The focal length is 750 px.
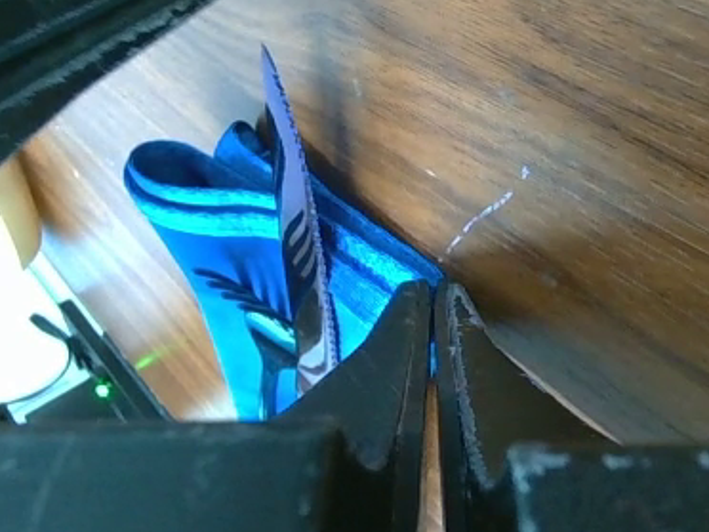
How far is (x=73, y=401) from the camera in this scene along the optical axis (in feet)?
1.844

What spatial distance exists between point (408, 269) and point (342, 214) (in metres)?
0.020

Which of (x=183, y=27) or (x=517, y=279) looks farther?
(x=183, y=27)

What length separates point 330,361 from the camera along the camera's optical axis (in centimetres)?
18.1

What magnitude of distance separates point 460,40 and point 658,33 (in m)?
0.036

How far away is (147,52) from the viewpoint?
0.737 feet

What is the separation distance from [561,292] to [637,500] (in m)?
0.095

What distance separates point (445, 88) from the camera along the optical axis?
12.2cm

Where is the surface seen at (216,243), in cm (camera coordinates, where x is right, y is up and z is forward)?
(-3.3, 0.6, 18.7)

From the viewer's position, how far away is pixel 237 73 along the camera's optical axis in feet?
0.599

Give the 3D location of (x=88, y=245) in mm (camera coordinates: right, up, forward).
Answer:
(-154, 13, 459)

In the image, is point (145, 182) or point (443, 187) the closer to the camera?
point (443, 187)

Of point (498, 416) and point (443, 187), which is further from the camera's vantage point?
point (443, 187)

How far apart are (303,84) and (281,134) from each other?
0.043 feet

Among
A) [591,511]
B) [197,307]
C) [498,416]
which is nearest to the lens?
[591,511]

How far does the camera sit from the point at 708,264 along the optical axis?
95 mm

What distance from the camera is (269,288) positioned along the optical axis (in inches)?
7.70

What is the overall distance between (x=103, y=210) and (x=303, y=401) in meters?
0.314

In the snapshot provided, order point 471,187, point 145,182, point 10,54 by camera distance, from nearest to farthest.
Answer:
1. point 10,54
2. point 471,187
3. point 145,182

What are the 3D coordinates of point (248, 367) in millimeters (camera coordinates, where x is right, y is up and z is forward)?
(-32, -31, 244)

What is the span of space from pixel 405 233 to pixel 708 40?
0.084 metres

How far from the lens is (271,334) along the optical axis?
0.698 ft

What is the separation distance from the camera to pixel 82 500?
35 mm
